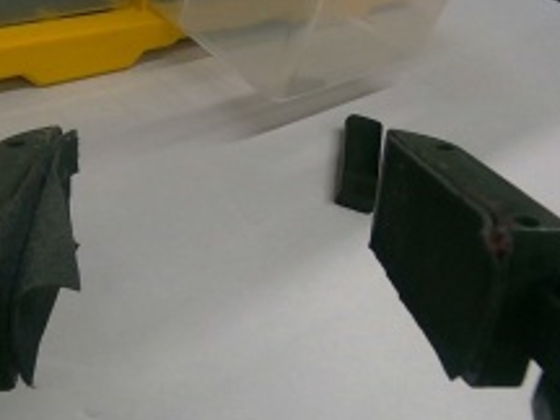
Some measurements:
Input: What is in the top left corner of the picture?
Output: It is part of a yellow plastic object, perhaps a bin or case.
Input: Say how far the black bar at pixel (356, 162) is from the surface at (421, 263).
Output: About 155 mm
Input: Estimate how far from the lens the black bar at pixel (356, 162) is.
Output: About 254 mm
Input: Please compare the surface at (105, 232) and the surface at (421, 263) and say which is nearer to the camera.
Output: The surface at (421, 263)
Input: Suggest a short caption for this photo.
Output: Robot gripper above a white tabletop
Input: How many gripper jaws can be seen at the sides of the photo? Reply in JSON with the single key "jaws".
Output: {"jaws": 2}
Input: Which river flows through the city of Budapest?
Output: The Danube
